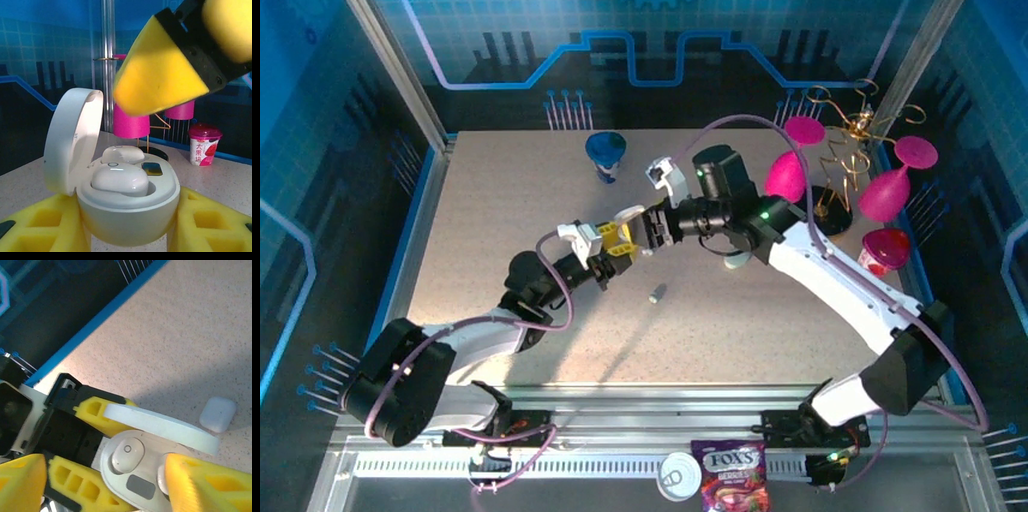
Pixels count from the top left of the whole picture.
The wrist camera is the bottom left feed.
To line the gripper up with the lid @ (159, 427), it needs to move 1.1in right.
In the tool frame, the up-or-down offset from the tool line to the lid @ (159, 427) is 0.4in up.
